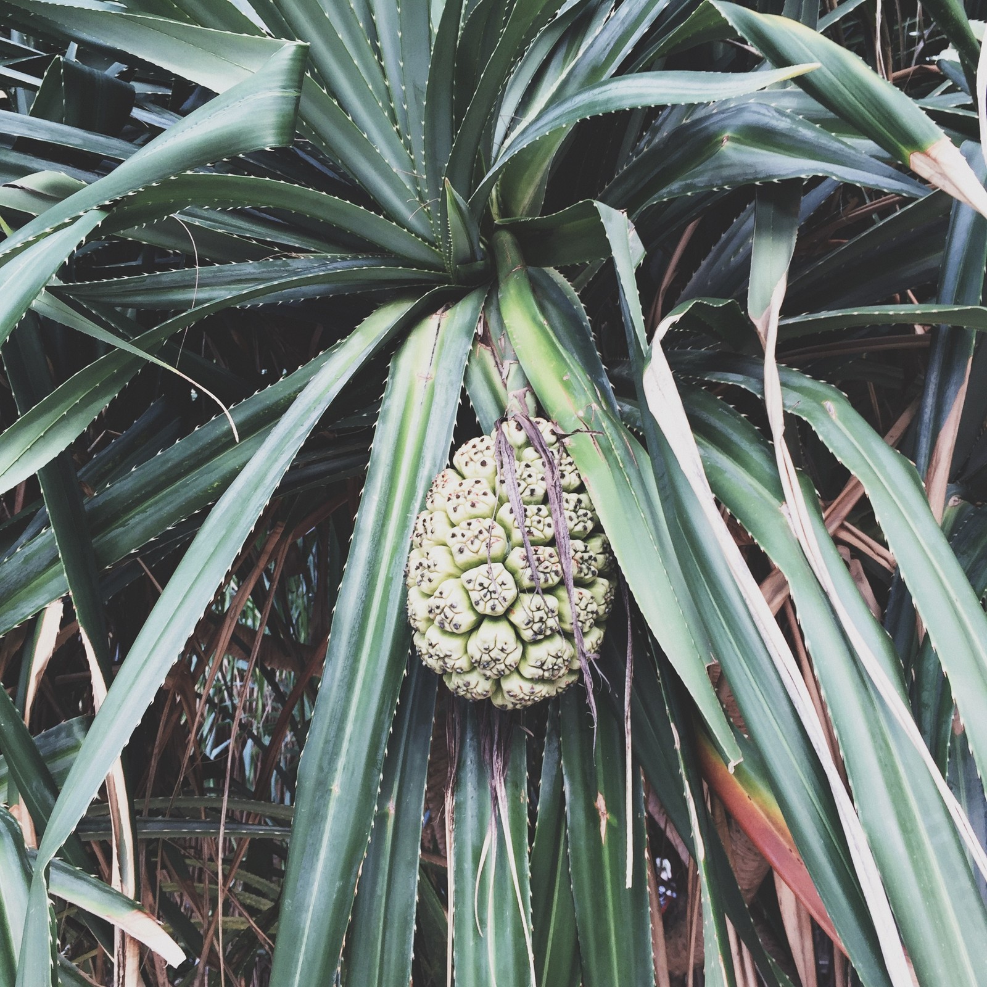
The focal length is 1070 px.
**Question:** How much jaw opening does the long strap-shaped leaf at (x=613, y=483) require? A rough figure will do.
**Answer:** Looks like 4 cm.

